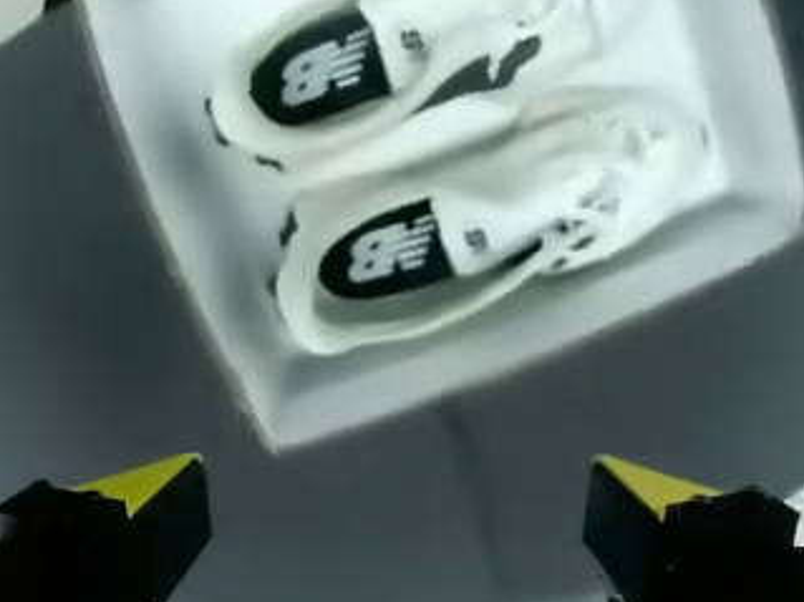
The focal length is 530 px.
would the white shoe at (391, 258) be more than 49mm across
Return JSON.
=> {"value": true}
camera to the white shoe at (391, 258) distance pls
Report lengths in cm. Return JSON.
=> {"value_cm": 32}
